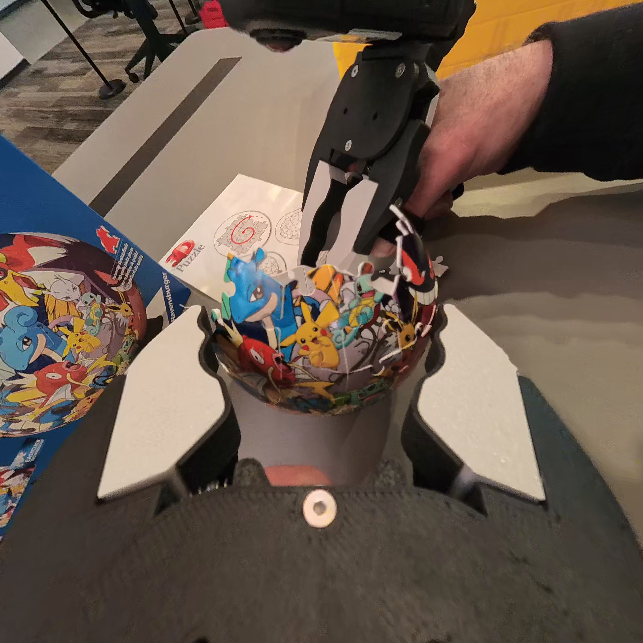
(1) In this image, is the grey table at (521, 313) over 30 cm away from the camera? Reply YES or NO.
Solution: NO
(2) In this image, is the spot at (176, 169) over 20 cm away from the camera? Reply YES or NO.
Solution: YES
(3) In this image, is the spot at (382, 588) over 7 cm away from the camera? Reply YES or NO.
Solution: NO
